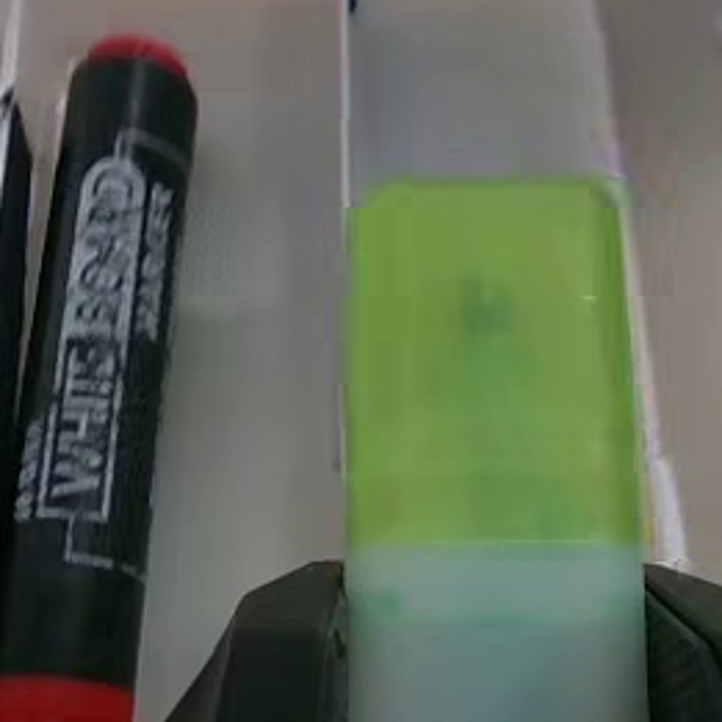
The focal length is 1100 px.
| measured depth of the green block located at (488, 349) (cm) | 9.3 |
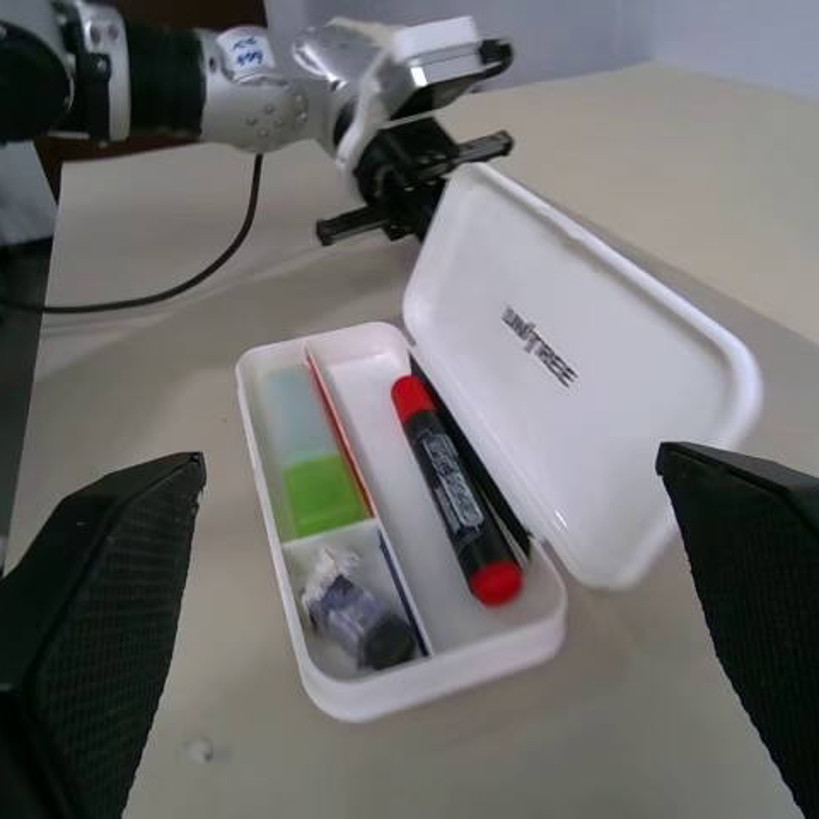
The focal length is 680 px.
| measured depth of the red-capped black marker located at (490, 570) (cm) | 20.1 |
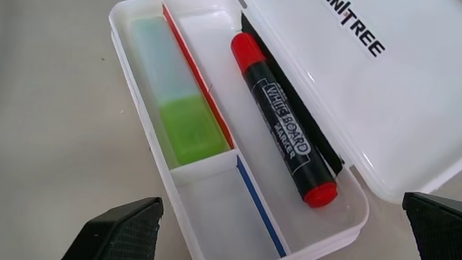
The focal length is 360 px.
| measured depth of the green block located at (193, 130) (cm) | 17.3 |
